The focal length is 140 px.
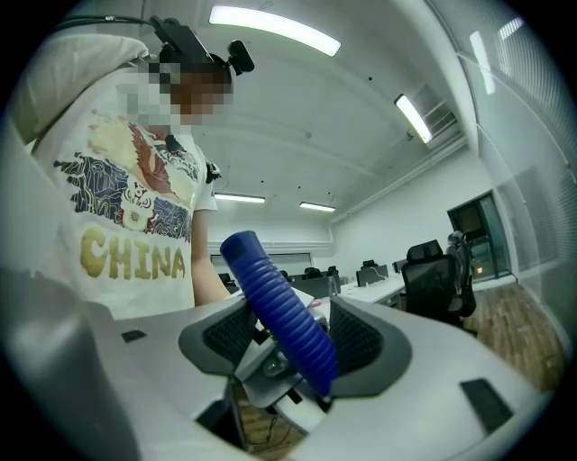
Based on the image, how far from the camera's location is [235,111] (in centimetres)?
176.9

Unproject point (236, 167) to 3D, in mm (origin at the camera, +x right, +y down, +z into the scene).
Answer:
(-1319, -1494, 2970)

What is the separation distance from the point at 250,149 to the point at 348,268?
4.70 metres

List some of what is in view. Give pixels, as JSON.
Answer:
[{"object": "handle", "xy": [280, 311]}]

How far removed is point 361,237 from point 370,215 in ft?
2.56

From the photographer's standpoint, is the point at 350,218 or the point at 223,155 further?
the point at 350,218

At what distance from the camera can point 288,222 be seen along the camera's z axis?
192.11 inches

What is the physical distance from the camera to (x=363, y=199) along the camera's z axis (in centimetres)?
412.1

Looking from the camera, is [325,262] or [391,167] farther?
[325,262]

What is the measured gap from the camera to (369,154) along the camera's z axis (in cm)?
284.6

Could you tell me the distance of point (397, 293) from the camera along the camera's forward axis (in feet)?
3.95

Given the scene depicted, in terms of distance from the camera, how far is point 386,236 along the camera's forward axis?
11.208 feet

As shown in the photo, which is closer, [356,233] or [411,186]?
[411,186]

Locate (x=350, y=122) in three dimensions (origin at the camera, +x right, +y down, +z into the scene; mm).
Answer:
(1142, -2105, 2109)

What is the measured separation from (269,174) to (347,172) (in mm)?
2137

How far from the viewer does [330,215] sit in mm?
5455

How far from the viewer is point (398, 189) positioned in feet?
10.07

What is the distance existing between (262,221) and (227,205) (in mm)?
1288
